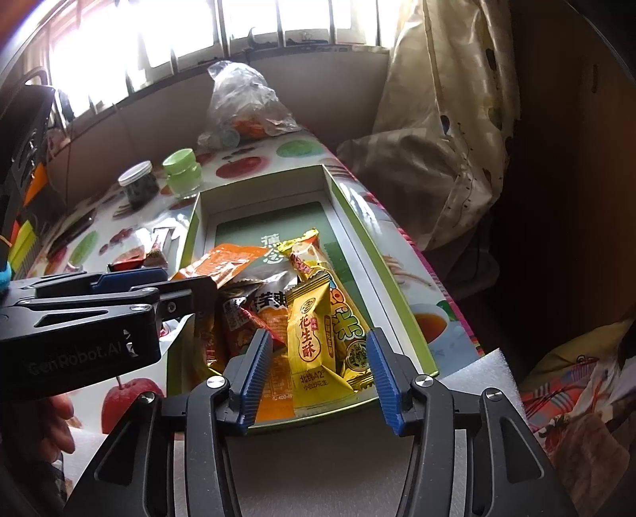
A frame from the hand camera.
Estimate how far the surface at <197, 327> lies from the surface at <487, 135> in the physical scene. [millimetres]

595

When you look at this picture and think about how far things are from the camera, which would you say is nearer, the surface at <365, 100> or the surface at <152, 241>?

surface at <152, 241>

I'd like the distance from the camera to the surface at <399, 396>. [millimetres]

71

